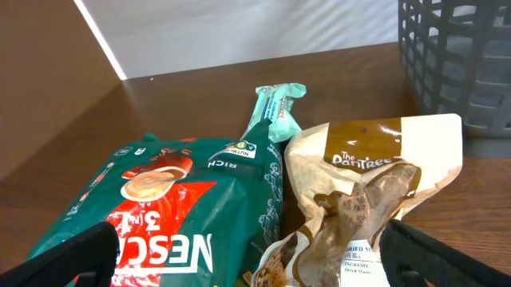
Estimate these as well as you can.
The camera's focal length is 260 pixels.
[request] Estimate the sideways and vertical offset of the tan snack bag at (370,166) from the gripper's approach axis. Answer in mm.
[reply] right by 103, down by 48
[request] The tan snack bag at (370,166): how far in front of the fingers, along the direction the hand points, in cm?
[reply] 12.9
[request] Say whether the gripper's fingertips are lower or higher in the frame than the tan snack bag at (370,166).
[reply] lower
